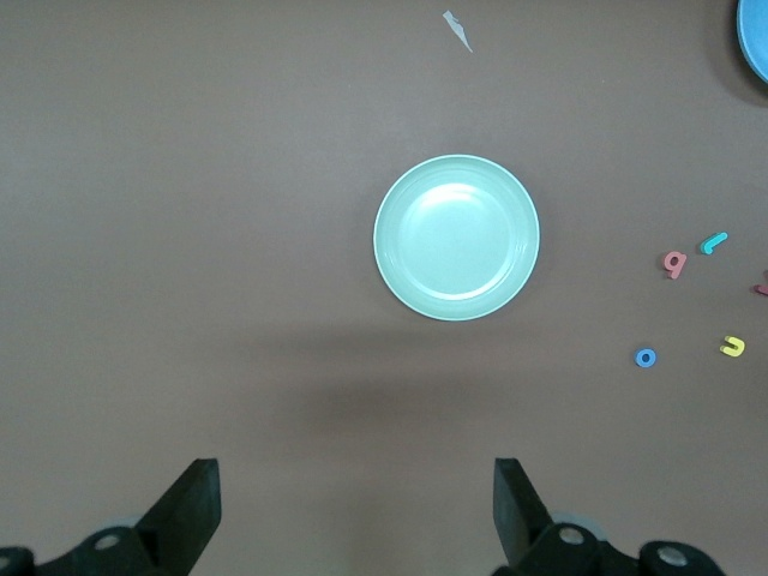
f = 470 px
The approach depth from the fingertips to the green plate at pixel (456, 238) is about 41.8 centimetres.
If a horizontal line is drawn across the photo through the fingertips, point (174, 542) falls below it.
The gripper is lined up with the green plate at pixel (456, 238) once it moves 9.4 centimetres to the right and 9.4 centimetres up.
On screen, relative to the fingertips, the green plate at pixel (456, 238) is higher.
